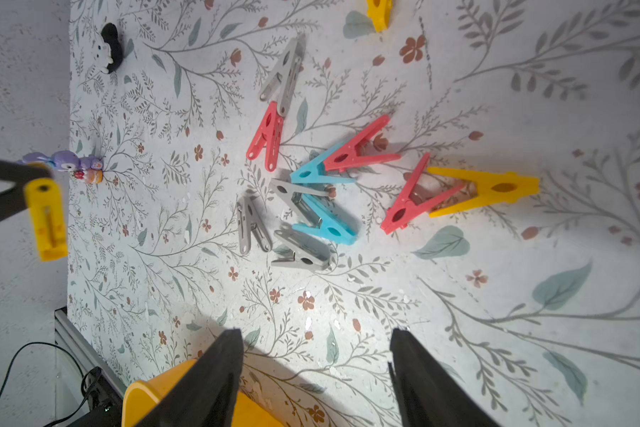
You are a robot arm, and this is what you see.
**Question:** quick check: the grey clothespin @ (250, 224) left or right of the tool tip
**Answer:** left

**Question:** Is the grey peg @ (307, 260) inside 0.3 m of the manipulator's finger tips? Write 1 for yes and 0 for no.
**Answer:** 1

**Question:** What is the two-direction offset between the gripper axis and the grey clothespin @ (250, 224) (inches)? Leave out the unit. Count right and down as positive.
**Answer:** -2.5, +1.1

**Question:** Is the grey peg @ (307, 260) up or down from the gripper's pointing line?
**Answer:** down

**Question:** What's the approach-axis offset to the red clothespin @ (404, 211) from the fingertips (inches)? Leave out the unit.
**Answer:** 3.3

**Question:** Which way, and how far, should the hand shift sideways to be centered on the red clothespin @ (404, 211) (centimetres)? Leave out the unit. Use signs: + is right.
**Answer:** +6.0

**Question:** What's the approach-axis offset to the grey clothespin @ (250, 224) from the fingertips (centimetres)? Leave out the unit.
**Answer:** 13.8

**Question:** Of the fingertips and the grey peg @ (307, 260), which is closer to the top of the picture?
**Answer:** the grey peg @ (307, 260)

